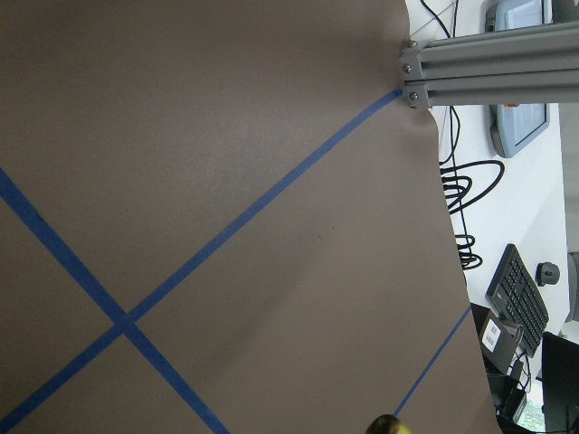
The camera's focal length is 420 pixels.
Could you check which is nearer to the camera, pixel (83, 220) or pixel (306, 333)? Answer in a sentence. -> Pretty sure it's pixel (83, 220).
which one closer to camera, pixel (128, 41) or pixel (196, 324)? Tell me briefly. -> Looks like pixel (128, 41).
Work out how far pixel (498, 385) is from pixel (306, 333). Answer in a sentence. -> The distance is about 83 centimetres.
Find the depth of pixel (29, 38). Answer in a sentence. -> Pixel (29, 38) sits about 24 centimetres away.
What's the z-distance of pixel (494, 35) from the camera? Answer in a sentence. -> It's 39 centimetres away.
